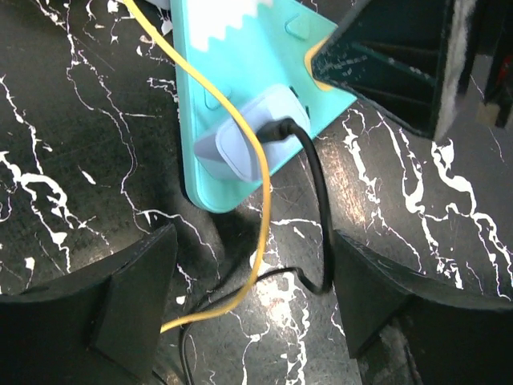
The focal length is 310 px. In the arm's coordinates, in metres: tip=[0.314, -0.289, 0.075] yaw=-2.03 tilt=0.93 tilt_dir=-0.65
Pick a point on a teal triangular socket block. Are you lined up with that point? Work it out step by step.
Teal triangular socket block: at (250, 52)
Spot straight below the gripper: (231, 228)
Offset right in the picture ≈ 0.001 m
Offset up in the picture ≈ 0.099 m
Picture right, in the arm's axes = (cos(yaw), sin(yaw)) = (cos(-2.03), sin(-2.03)) = (-0.443, -0.896)
Picture up, in the arm's axes = (-sin(yaw), cos(yaw)) = (0.896, -0.443)
Move = offset right * picture right + offset up * picture up = 0.001 * (-0.443, -0.896) + 0.099 * (0.896, -0.443) = (0.088, -0.045) m
Goal = tip + move = (0.314, -0.289) + (0.088, -0.045) = (0.402, -0.334) m
Length of the move = sqrt(0.088^2 + (-0.045)^2) = 0.099 m
Lined up (within 0.02 m)? 0.099 >= 0.02, so no
